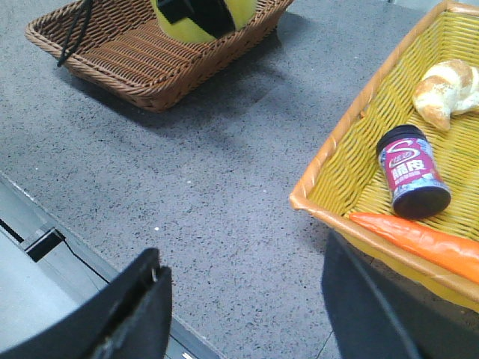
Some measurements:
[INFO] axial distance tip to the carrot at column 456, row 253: 14.7 cm
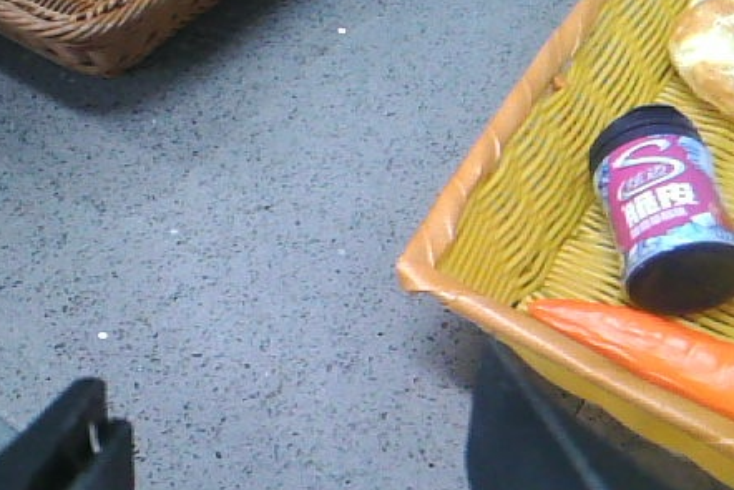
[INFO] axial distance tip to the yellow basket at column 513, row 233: 21.7 cm
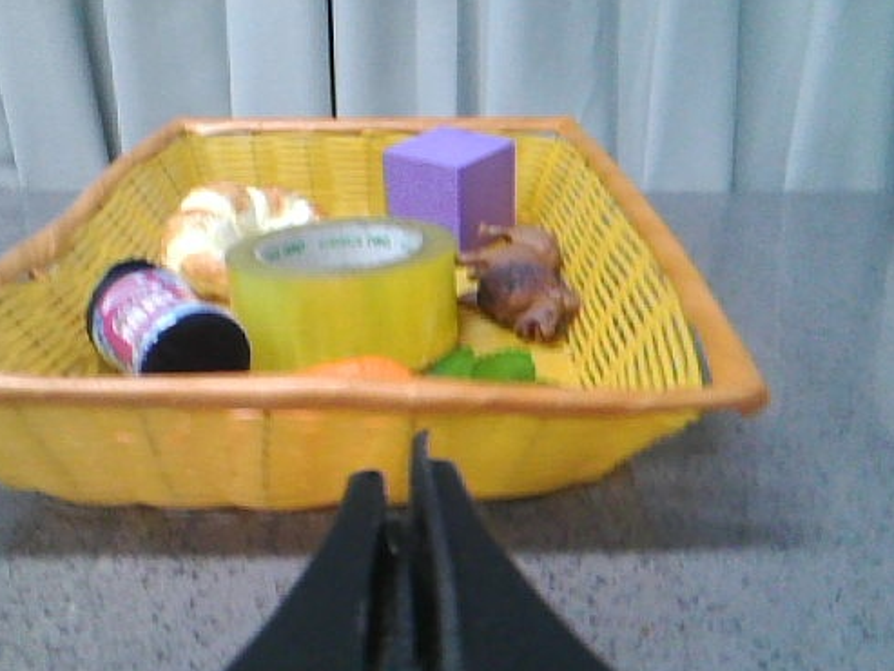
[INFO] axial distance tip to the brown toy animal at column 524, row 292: 31.5 cm
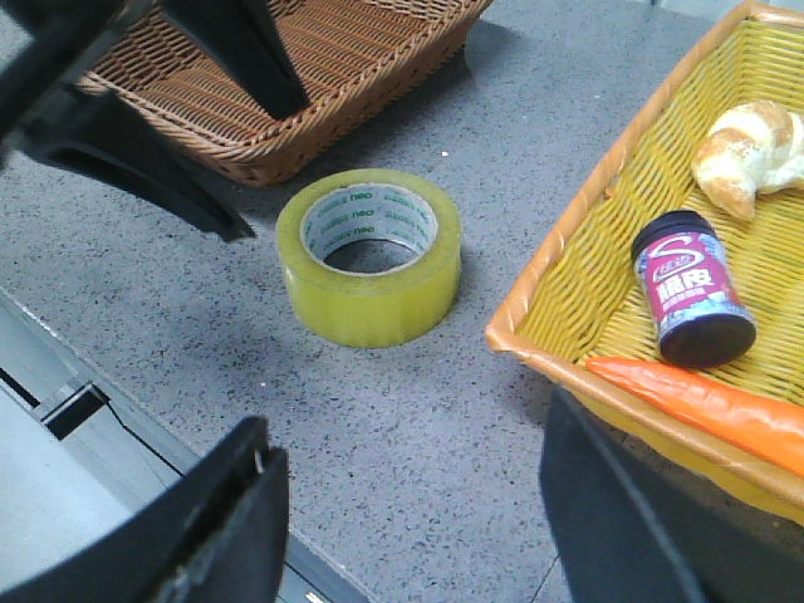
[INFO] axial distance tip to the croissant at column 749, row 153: 31.2 cm
